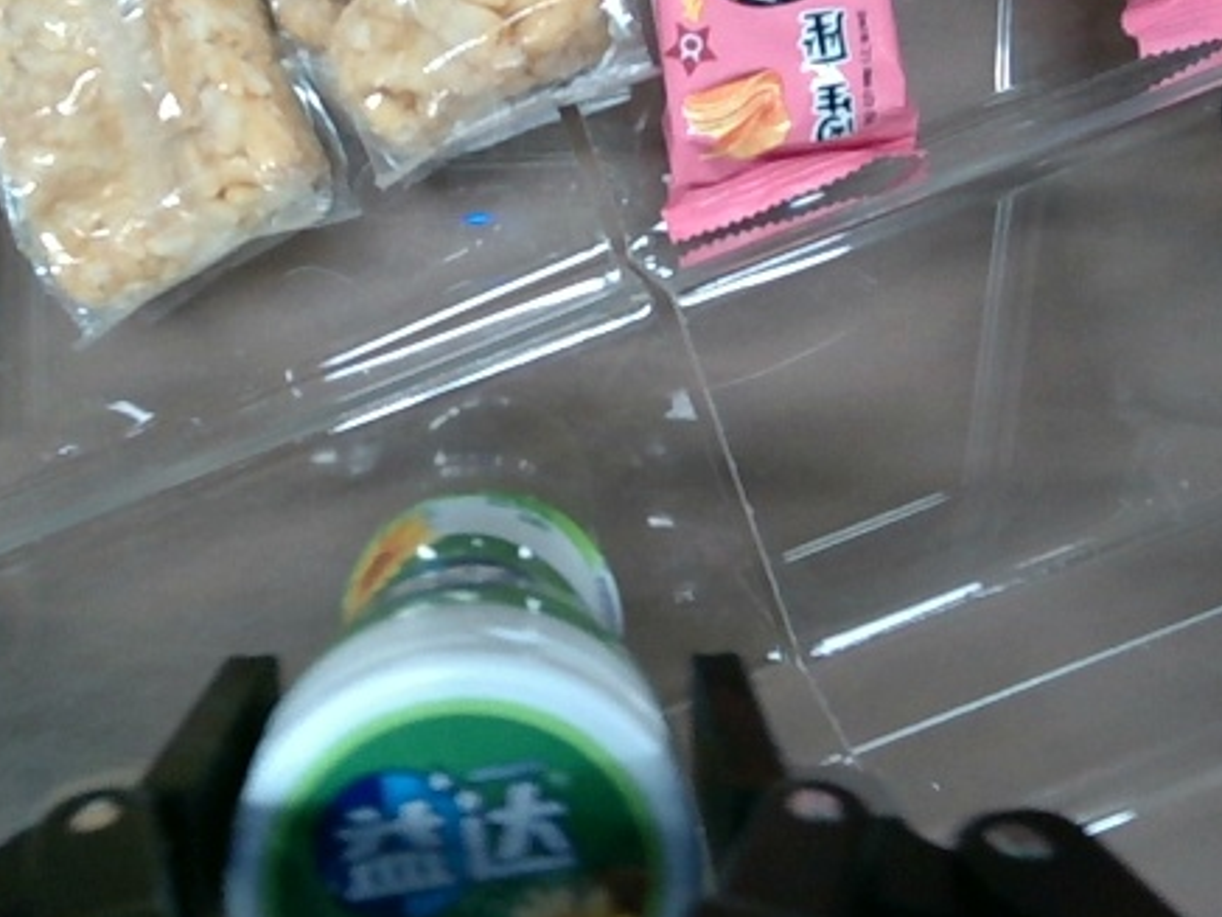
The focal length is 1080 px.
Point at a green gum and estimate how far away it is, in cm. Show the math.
Position in the image: (466, 828)
Endpoints: (262, 741), (671, 741)
Apparent span = 671 - 262 = 409 px
Physical span ~ 4.7 cm
Depth = focal length * physical span / apparent span = 1080 * 4.7 / 409 = 12.4 cm
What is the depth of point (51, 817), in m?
0.10
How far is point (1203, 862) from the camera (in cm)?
30.2
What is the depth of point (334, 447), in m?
0.28
